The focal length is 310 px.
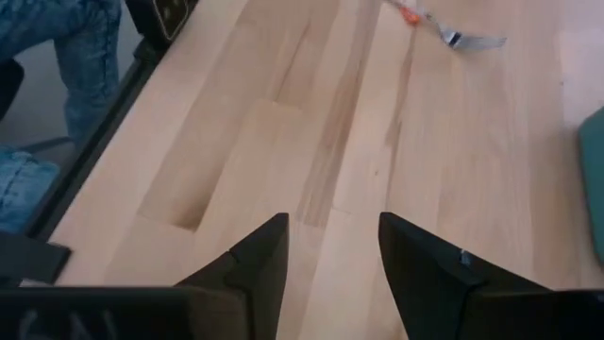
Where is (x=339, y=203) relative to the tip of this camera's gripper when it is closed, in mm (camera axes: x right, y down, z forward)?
(18, 8, 149)

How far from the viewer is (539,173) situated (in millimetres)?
305

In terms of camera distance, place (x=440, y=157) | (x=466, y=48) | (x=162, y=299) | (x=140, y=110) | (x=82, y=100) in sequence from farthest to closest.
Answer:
(x=82, y=100), (x=466, y=48), (x=440, y=157), (x=140, y=110), (x=162, y=299)

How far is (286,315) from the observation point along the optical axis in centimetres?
21.9

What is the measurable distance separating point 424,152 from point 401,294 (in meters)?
0.227

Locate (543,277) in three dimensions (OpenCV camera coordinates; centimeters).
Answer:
(20.5, 9.1, 26.3)

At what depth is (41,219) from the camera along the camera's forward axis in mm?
216

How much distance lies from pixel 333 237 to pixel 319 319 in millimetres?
61

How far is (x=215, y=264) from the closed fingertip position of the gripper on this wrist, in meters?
0.051

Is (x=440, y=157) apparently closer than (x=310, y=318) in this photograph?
No

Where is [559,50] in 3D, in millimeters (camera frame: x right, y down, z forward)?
(319, -152, 383)

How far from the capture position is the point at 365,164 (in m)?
0.276

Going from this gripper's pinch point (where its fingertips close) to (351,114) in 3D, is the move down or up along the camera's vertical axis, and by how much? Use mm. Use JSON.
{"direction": "up", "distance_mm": 73}

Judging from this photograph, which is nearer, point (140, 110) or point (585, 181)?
point (140, 110)

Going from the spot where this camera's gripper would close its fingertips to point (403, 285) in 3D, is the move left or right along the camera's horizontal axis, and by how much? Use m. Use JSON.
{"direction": "right", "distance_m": 0.017}

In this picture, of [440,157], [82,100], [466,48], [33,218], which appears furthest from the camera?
[82,100]

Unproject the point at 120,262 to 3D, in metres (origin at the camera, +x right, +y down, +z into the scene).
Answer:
(-0.129, 0.063, 0.214)

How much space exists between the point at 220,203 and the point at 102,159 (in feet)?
0.323

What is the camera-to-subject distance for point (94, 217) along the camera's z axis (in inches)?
8.73

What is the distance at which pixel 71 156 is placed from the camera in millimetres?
236

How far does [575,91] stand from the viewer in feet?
1.179

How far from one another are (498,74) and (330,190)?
0.830ft

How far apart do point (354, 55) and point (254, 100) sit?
0.122 metres

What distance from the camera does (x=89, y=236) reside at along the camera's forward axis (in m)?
0.217

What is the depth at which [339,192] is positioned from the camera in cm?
26.2

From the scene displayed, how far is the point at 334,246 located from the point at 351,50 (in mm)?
206
